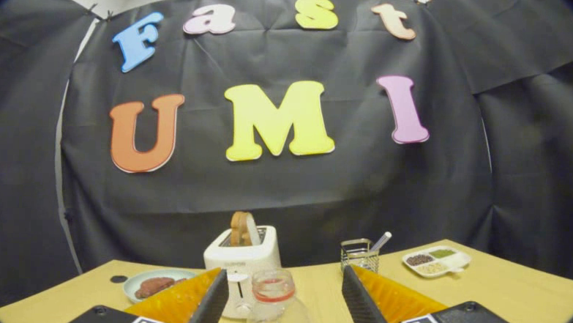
range to the toaster located at x=241, y=255: 36.5 centimetres.
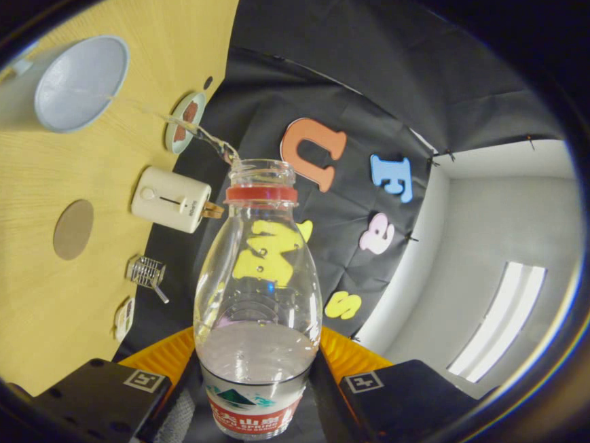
range to pixel x=352, y=304: 123.7 centimetres.
